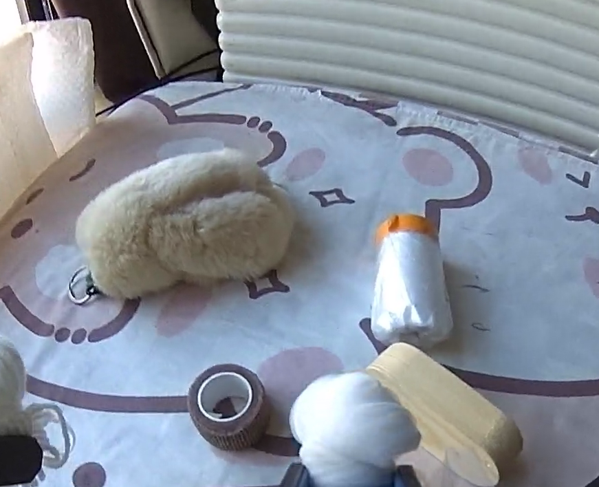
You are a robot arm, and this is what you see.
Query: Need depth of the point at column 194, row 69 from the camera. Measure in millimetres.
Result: The depth is 608 mm.
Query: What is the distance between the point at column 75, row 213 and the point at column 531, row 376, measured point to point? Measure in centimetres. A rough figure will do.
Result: Around 38 cm.
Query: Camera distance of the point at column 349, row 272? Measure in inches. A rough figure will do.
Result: 14 in, roughly.
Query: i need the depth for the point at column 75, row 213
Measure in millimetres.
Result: The depth is 424 mm.
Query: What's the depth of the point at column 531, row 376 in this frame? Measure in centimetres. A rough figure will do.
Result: I'd say 28 cm.
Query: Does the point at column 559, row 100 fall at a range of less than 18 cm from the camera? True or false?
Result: False
